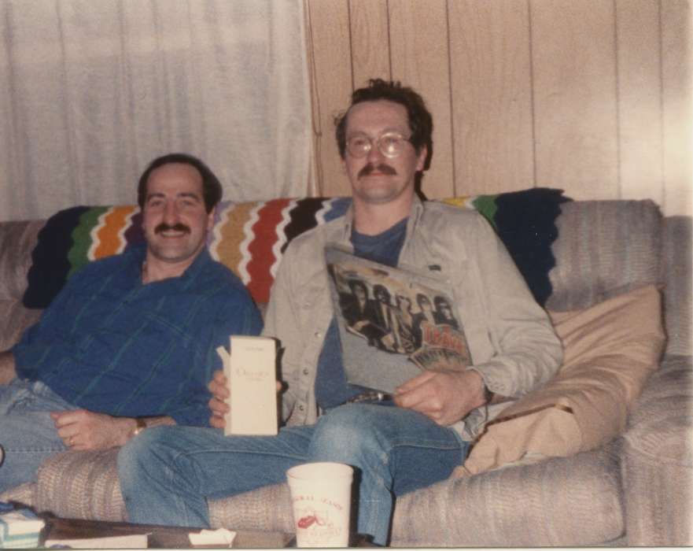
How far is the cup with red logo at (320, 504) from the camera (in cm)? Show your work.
Endpoints: (321, 461), (321, 548)
Real size: about 11.3 cm
Apparent size = 548 - 461 = 87 px
Focal length: about 810 px
Depth = focal length * real size / apparent size = 810 * 11.3 / 87 = 105.2 cm
